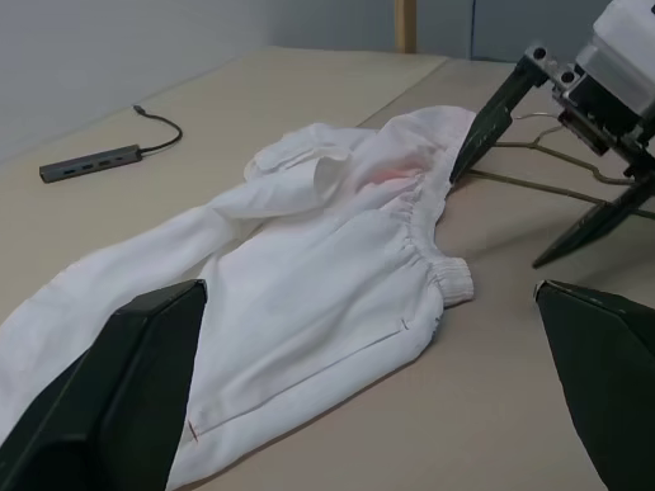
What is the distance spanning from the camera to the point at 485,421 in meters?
0.252

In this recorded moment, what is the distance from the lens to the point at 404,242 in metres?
0.361

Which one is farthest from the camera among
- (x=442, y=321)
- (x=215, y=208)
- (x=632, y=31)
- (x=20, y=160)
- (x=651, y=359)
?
(x=20, y=160)

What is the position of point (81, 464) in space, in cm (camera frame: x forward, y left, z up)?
(5.9, 3.0, -2.7)

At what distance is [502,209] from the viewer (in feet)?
1.362

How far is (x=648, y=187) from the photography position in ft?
0.857

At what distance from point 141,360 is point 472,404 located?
0.229 m

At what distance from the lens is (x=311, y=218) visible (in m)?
0.401

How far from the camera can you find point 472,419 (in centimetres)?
25.4

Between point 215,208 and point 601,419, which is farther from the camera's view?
point 215,208

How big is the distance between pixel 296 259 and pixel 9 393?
20.2cm

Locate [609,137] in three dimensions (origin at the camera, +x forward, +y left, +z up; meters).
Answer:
(0.263, -0.147, 0.057)

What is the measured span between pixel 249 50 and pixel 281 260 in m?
0.674

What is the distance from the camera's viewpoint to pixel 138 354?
0.068 metres

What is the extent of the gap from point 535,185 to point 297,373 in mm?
285

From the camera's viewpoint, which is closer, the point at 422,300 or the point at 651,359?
the point at 651,359

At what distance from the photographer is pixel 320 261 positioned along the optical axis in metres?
0.357

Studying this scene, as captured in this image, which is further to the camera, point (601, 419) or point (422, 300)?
point (422, 300)

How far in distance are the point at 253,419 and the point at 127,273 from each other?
158 millimetres

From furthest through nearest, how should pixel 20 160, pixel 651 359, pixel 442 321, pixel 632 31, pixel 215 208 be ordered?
pixel 20 160 > pixel 215 208 > pixel 442 321 > pixel 632 31 > pixel 651 359

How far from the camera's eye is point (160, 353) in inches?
2.94

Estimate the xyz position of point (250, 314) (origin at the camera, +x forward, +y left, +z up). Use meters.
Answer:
(0.325, 0.051, -0.045)
